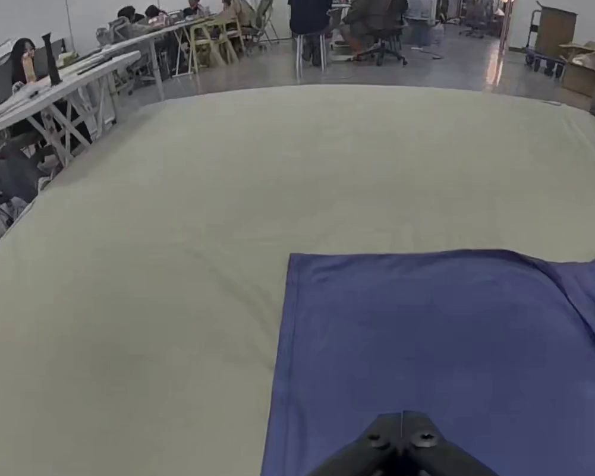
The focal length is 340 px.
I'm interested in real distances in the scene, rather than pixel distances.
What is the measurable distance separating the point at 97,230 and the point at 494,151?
3.010ft

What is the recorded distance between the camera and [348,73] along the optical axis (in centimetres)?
348.5

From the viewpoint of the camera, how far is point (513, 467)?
223mm

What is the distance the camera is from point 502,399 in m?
0.280

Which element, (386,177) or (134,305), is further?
(386,177)

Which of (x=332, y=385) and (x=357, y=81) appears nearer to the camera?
(x=332, y=385)

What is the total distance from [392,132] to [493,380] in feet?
2.230

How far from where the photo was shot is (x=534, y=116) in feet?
3.028

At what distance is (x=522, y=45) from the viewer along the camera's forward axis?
210.90 inches

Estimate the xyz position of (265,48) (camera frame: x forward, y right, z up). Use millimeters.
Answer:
(5455, -738, 3285)

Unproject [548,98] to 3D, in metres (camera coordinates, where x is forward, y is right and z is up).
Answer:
(2.897, 2.695, 1.701)

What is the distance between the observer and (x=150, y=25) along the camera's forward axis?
13.670ft

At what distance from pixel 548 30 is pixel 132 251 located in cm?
592.3

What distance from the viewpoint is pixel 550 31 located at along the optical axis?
3.568 m

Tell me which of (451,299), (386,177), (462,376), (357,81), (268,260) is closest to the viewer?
(462,376)

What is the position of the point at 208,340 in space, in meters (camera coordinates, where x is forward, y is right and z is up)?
(0.411, -0.116, -0.123)

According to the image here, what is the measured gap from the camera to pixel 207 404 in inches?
13.52

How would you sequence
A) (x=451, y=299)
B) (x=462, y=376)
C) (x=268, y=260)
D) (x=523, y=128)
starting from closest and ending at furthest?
(x=462, y=376) → (x=451, y=299) → (x=268, y=260) → (x=523, y=128)

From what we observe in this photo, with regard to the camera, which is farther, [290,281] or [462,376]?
[290,281]

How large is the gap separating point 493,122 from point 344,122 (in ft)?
1.480

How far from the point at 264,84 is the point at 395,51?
75.33 inches

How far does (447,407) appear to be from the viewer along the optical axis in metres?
0.292

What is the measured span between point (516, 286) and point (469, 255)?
0.285 feet
